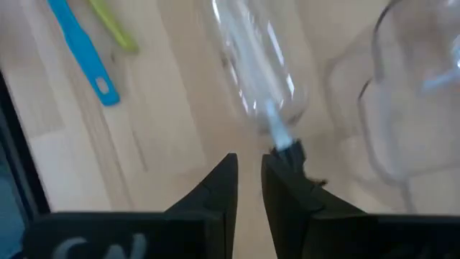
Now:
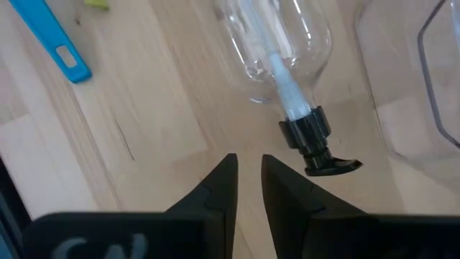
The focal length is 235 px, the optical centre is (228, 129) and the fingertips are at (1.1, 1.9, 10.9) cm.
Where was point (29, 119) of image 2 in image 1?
[63, 131]
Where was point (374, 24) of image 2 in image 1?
[339, 82]
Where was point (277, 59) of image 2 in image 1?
[269, 102]
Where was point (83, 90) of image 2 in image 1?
[111, 111]
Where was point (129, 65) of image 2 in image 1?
[151, 95]
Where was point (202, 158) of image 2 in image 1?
[203, 172]
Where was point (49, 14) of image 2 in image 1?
[95, 53]
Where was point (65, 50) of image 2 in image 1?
[102, 80]
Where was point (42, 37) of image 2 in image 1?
[86, 68]
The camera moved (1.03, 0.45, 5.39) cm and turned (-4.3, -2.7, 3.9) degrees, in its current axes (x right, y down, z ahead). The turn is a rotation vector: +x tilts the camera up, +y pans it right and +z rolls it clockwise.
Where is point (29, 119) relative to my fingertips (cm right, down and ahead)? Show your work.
Match in image 1: (63, 131)
Lens distortion: small
Corrected for the turn = (63, 131) rotated by (4.3, 2.7, -3.9) degrees = (79, 124)
Shift in x = 79 - 29 = 50 px
Pixels from centre = 79 - 228 = -149 px
Depth = (focal length * move right - pixels from centre * move ahead) / shift = (235 * 1.03 - (-149) * 5.39) / 50 = (242.05 - (-803.11)) / 50 = 1045.16 / 50 = 20.9 cm
Right of the camera ~ -18.1 cm
Down from the camera ~ -0.9 cm
From the fingertips = (right, down, depth) - fingertips = (-18.1, -0.9, 20.9) - (1.1, 1.9, 10.9) = (-19.2, -2.8, 10.0) cm
If I closed now, would that point be between the fingertips? no
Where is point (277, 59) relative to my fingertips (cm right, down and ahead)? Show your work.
Match in image 1: (269, 102)
Lens distortion: small
Corrected for the turn = (269, 102) rotated by (4.3, 2.7, -3.9) degrees = (278, 80)
Shift in y = 80 - 59 = 21 px
Pixels from centre = 80 - 129 = -49 px
Depth = (focal length * move down - pixels from centre * move ahead) / shift = (235 * 0.45 - (-49) * 5.39) / 21 = (105.75 - (-264.11)) / 21 = 369.86 / 21 = 17.6 cm
Right of the camera = (x - centre x) * depth / focal length = (277 - 228) * 17.6 / 235 = 3.7 cm
Down from the camera = (y - centre y) * depth / focal length = (59 - 129) * 17.6 / 235 = -5.2 cm
From the fingertips = (right, down, depth) - fingertips = (3.7, -5.2, 17.6) - (1.1, 1.9, 10.9) = (2.6, -7.1, 6.7) cm
If I closed now, would that point be between the fingertips? no
